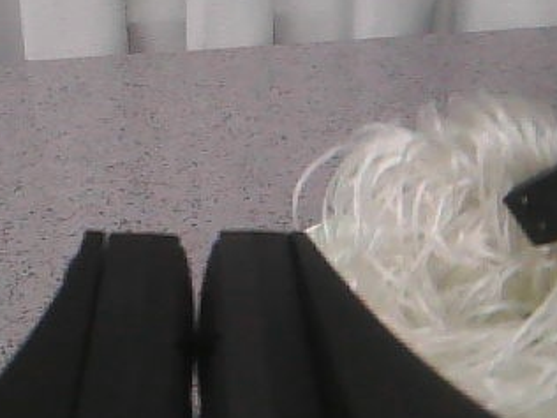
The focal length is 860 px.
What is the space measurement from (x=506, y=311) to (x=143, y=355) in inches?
9.25

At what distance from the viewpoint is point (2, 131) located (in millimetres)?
572

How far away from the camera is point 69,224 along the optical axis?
476 mm

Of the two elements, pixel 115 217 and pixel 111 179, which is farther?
pixel 111 179

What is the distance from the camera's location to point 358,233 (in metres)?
0.33

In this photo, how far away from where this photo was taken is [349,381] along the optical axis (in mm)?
81

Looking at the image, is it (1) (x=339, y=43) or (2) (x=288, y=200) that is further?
(1) (x=339, y=43)

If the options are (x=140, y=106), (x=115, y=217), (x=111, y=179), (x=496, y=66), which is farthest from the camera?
(x=496, y=66)

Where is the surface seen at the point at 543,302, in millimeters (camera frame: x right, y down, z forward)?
(87, 30, 302)

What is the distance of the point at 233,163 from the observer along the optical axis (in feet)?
1.75

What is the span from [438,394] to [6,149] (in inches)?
20.07

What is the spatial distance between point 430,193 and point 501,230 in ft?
0.09

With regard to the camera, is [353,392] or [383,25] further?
[383,25]

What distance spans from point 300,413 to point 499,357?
0.750 feet

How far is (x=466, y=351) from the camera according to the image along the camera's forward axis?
12.01 inches

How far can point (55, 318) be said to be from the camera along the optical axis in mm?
92

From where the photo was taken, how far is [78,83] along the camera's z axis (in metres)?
0.63

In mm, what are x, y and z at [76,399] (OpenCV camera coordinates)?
(-19, 17, 81)

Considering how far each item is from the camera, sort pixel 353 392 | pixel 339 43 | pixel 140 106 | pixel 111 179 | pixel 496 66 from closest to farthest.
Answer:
pixel 353 392 → pixel 111 179 → pixel 140 106 → pixel 496 66 → pixel 339 43

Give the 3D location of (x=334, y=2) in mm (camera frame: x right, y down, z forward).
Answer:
(47, -172, 716)

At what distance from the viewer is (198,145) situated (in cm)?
55.2

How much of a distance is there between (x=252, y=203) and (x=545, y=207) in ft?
0.76

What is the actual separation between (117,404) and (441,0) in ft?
2.32
